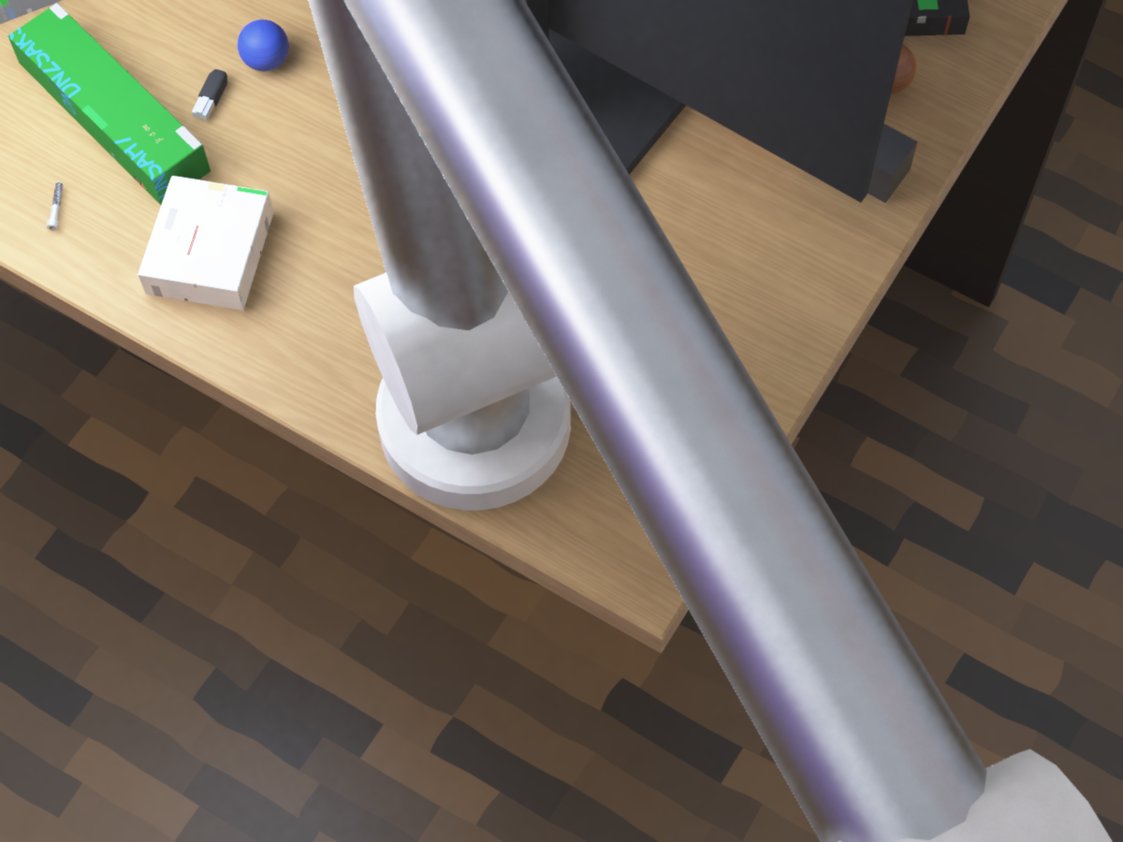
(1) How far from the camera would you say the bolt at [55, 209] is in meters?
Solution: 1.46
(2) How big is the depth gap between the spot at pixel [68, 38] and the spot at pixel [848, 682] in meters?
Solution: 0.66
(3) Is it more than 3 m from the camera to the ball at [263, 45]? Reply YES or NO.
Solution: NO.
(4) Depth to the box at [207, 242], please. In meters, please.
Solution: 1.42
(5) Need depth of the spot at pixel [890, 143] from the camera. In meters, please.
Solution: 1.45
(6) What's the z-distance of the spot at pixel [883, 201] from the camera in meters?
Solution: 1.47
